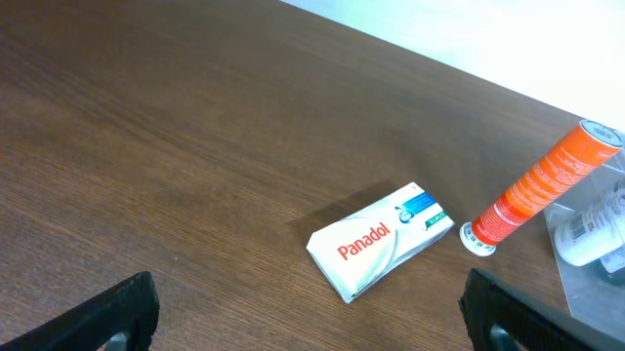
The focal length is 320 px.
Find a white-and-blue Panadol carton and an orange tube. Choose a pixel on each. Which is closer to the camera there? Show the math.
White-and-blue Panadol carton: pixel (361, 247), depth ~ 23.1 cm
Orange tube: pixel (591, 142), depth ~ 19.7 cm
Depths: 19.7 < 23.1
Closer: orange tube
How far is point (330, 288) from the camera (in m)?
0.23
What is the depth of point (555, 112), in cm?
53.5
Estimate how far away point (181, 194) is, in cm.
25.8
